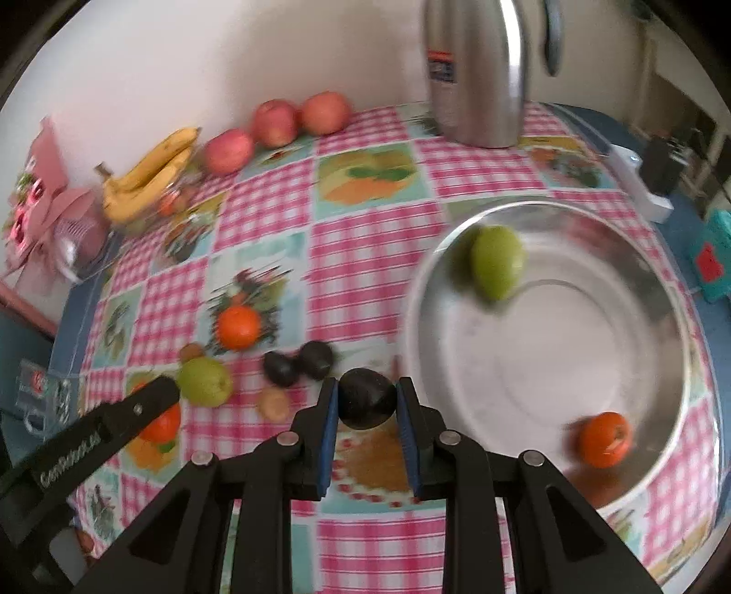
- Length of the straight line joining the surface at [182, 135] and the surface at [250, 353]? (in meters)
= 0.357
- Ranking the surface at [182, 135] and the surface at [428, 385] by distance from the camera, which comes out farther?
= surface at [182, 135]
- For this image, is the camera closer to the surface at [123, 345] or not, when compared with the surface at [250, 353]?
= no
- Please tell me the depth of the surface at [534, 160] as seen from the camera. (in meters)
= 0.244
